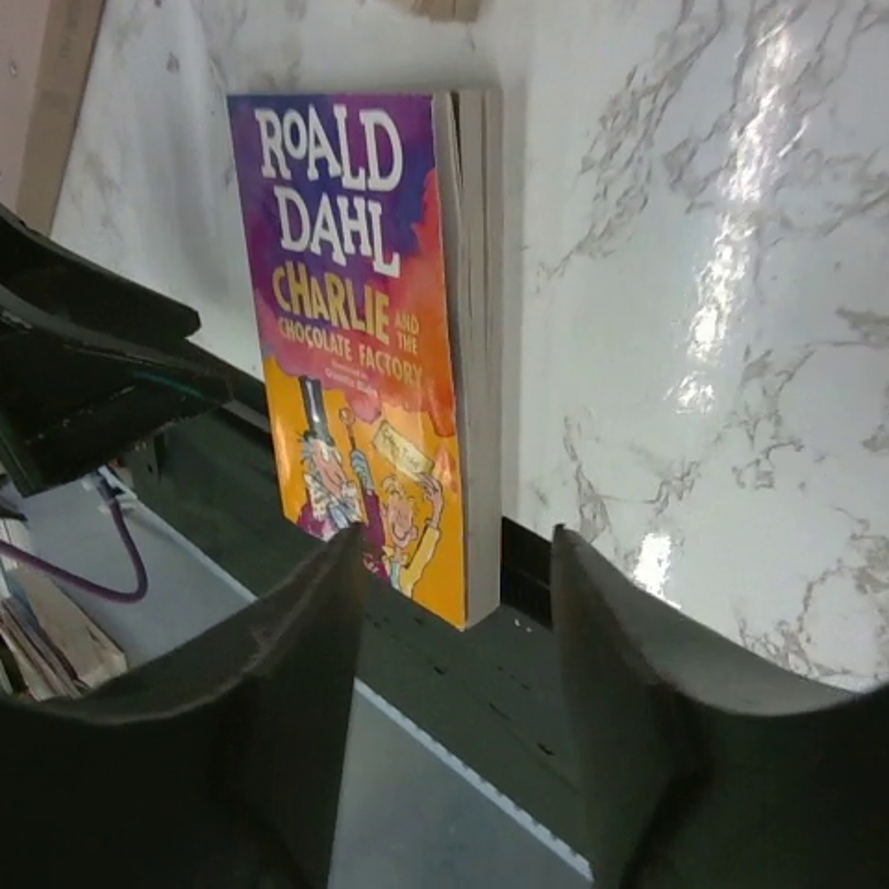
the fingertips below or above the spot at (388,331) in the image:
below
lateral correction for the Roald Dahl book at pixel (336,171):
left
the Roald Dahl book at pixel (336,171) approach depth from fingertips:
15 cm
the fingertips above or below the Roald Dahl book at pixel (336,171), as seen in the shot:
below
